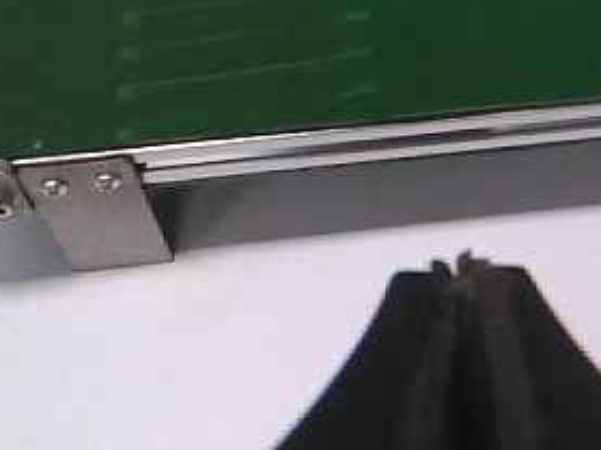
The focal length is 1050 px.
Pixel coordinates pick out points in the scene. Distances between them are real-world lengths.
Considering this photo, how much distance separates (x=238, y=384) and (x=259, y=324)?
22mm

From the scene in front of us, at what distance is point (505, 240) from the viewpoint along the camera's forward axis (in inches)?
14.89

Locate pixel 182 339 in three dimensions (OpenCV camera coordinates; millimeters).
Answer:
(-39, 38, 374)

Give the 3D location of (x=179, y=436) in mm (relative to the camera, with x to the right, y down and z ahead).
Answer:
(-37, 66, 358)

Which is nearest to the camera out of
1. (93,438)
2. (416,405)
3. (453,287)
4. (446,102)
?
(416,405)

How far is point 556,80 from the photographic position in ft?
1.064

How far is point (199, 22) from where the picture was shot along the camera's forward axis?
350 millimetres

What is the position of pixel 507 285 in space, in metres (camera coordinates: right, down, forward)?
(0.021, 0.006, 0.107)

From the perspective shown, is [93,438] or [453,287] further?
[93,438]

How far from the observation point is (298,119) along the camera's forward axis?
0.328m

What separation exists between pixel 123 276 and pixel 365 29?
123 mm

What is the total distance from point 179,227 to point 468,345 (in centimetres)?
29.6

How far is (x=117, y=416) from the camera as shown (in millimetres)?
364

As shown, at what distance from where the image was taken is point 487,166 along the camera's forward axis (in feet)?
1.290

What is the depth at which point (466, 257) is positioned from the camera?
37.7 centimetres

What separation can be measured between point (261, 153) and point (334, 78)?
33 mm

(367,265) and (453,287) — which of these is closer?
(453,287)

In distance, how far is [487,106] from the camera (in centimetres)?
32.2

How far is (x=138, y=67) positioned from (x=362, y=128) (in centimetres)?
7.5

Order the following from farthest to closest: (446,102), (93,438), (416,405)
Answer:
(93,438) > (446,102) > (416,405)

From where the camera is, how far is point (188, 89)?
33.7 cm

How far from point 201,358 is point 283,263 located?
42 millimetres

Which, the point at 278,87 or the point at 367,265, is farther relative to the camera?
the point at 367,265
